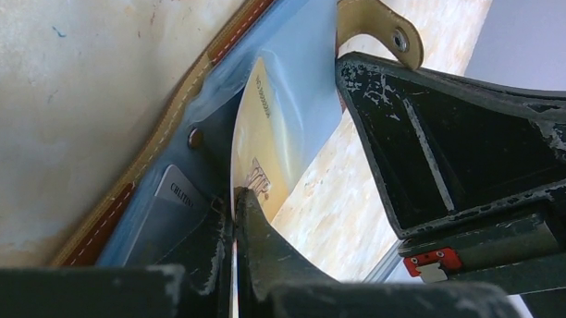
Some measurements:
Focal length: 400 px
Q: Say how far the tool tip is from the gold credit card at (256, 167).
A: approx. 15mm
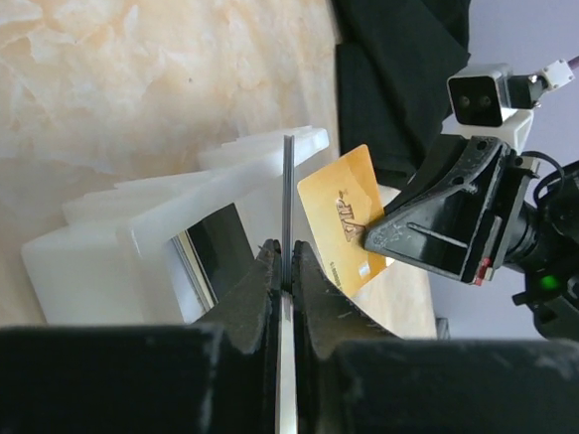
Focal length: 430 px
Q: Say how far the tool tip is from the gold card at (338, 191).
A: approx. 105mm
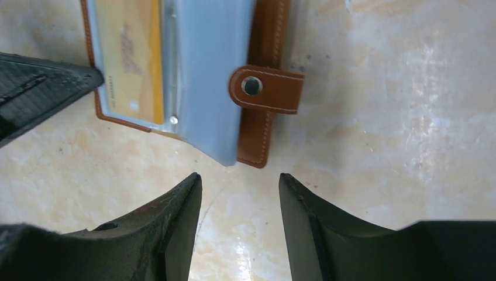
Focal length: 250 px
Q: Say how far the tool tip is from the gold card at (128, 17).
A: approx. 130mm
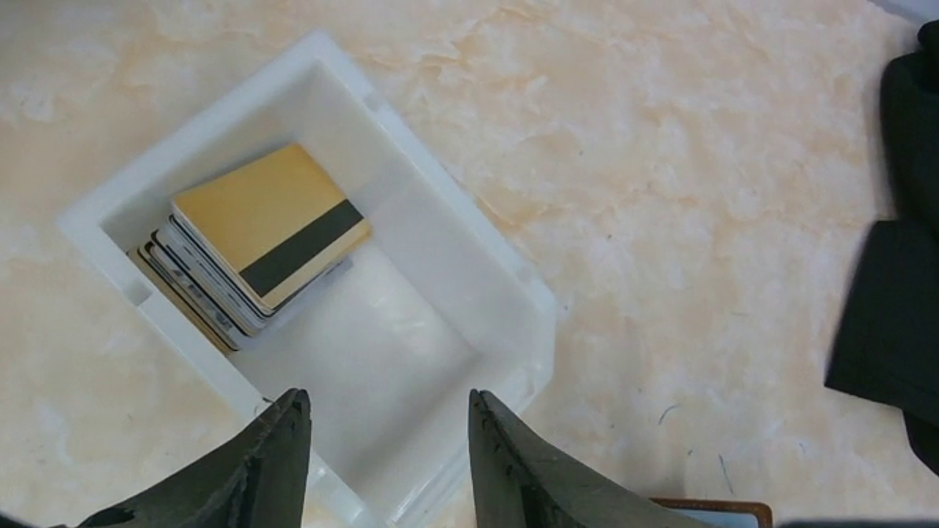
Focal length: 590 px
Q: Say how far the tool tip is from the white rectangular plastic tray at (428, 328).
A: approx. 157mm
